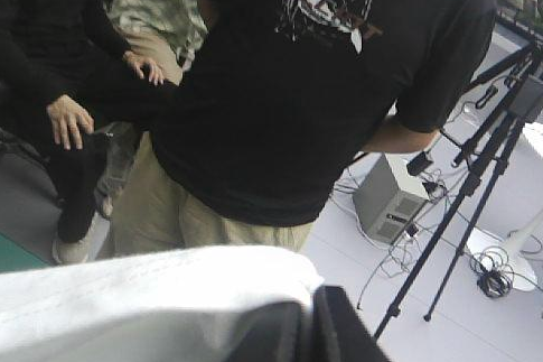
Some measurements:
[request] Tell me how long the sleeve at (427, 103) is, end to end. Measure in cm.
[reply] I'd guess 22.3 cm.
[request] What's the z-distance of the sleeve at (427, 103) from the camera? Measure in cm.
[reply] 85.7 cm.
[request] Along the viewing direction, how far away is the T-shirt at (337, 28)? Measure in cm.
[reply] 76.9 cm from the camera.
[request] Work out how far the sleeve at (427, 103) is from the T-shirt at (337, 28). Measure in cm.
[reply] The distance is about 19.3 cm.
